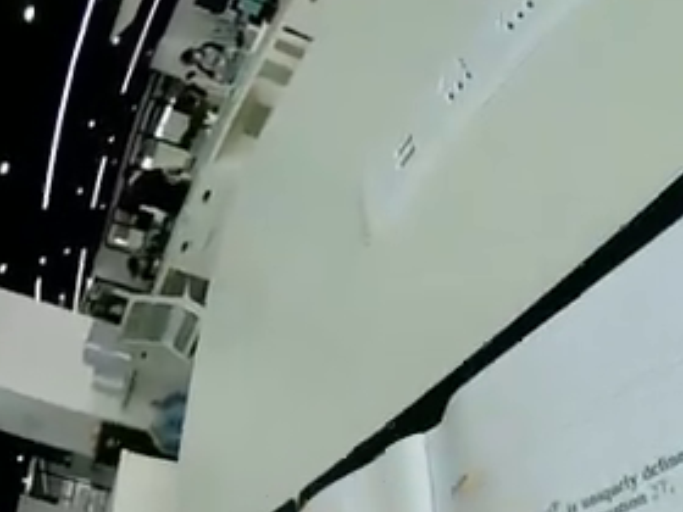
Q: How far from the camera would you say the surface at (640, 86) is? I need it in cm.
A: 11.8 cm
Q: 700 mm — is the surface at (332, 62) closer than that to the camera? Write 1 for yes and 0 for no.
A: 1
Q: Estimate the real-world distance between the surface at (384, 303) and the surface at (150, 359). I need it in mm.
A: 3490 mm
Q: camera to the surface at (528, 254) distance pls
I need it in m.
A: 0.138 m
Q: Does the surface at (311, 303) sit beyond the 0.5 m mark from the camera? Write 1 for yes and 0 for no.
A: 0
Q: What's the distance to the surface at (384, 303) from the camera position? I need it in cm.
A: 20.9 cm
